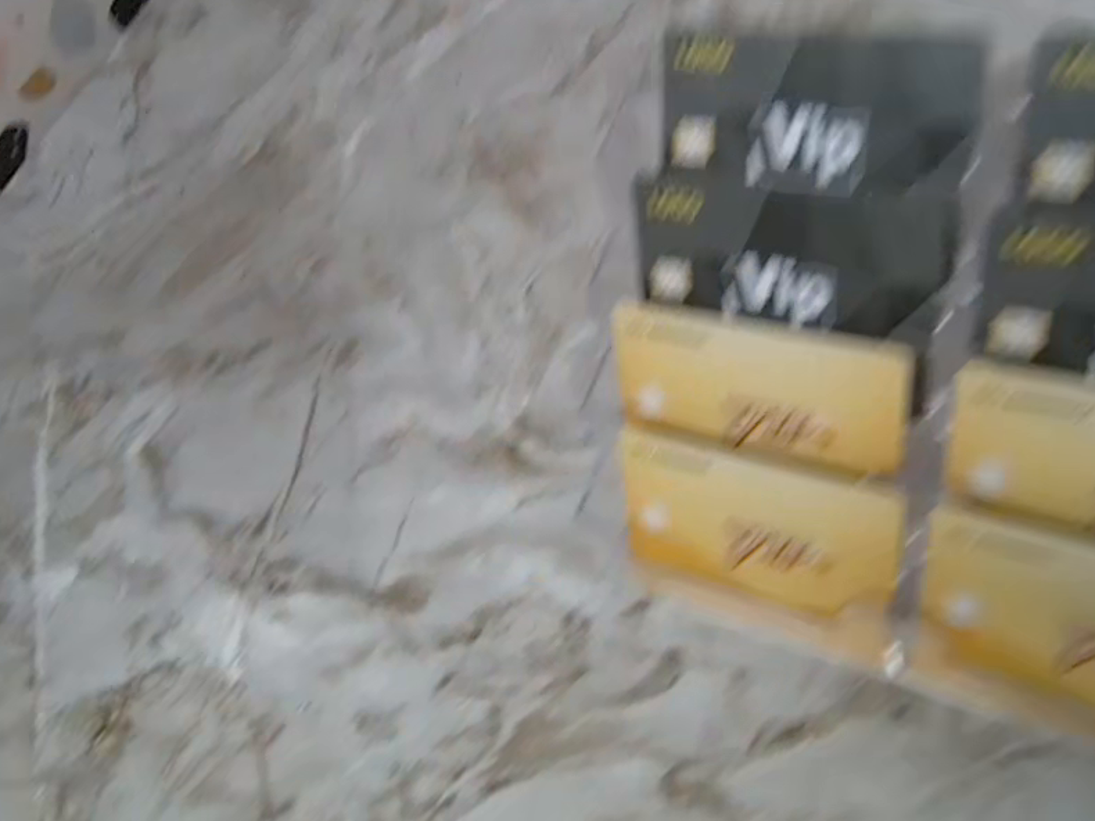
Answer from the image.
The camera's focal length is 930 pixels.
the credit cards grip opening (centimeters) ... 3.3
the credit cards span (centimeters) ... 8.4
